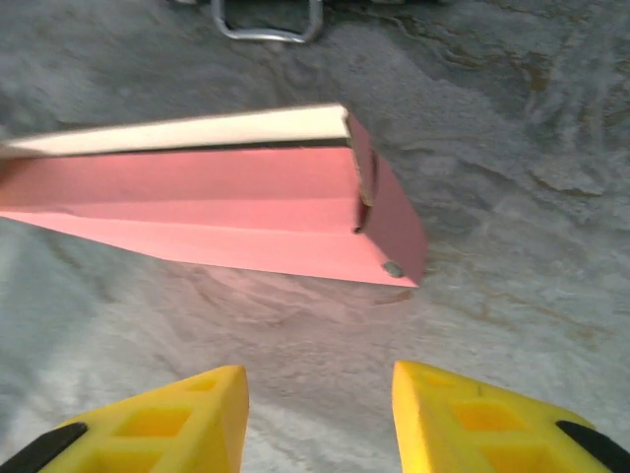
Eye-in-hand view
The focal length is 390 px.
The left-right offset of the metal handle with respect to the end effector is 2.9 cm to the left.
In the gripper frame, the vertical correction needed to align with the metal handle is 8.8 cm up.
